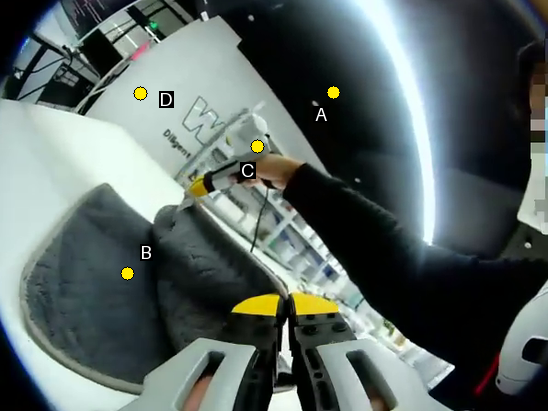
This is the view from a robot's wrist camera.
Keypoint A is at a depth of 7.5 ft.
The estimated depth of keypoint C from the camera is 1.1 ft.
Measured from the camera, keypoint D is 5.9 ft away.
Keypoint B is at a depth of 0.5 ft.
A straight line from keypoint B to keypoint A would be 9.3 ft long.
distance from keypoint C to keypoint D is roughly 8.8 ft
